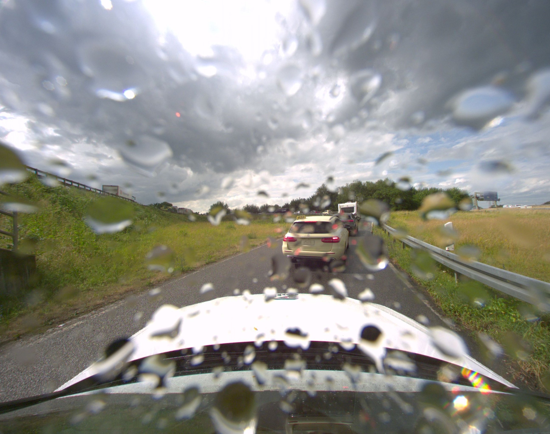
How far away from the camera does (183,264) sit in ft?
22.4

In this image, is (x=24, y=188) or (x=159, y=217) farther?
(x=159, y=217)

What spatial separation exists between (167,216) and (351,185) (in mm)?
59122

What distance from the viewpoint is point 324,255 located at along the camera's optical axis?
17.9 ft

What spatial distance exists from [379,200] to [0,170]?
78290 millimetres

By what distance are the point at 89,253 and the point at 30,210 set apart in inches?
239

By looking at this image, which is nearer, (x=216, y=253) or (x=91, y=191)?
(x=216, y=253)

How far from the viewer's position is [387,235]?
11.6 meters

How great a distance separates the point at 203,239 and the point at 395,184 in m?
69.7

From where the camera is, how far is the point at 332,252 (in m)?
5.44

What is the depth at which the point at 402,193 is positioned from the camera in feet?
203

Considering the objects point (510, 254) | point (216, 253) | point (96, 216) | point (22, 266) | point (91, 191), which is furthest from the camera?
point (91, 191)

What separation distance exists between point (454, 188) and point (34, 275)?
79.1m

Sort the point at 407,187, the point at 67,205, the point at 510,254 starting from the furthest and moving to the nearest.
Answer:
the point at 407,187
the point at 67,205
the point at 510,254

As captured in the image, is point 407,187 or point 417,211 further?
point 407,187

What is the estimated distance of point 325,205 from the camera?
77.6 m

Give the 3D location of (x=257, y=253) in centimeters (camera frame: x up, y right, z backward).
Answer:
(-151, -87, -839)

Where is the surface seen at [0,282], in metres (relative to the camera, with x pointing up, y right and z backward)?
(-1.30, -5.45, -4.03)

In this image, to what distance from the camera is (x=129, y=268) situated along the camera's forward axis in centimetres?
671

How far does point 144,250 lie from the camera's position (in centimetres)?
982

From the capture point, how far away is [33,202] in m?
9.83

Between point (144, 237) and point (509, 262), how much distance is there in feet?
55.9

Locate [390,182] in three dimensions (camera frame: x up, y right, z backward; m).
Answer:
(11.07, 37.10, -68.52)
